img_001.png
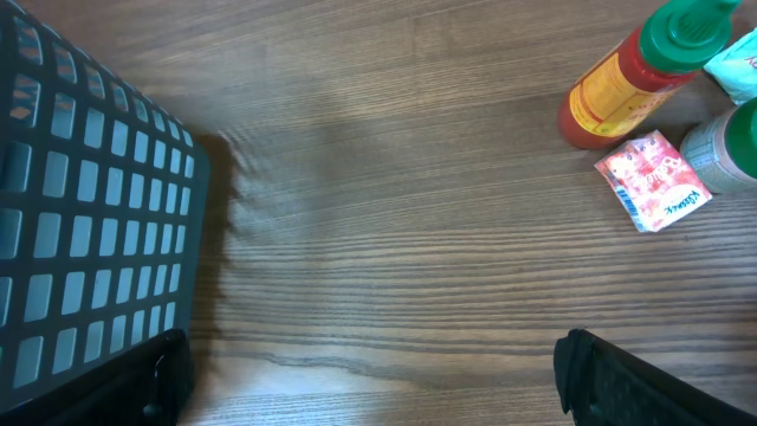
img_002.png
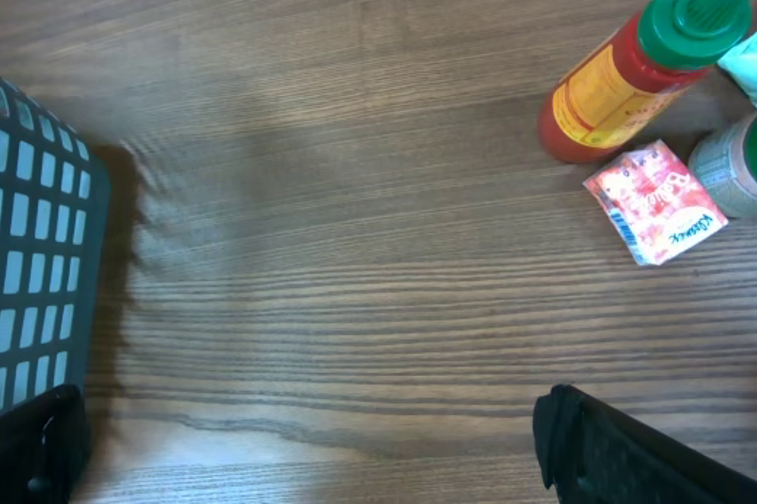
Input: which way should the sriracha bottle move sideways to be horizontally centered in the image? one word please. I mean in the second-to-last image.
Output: left
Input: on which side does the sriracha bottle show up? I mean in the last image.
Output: right
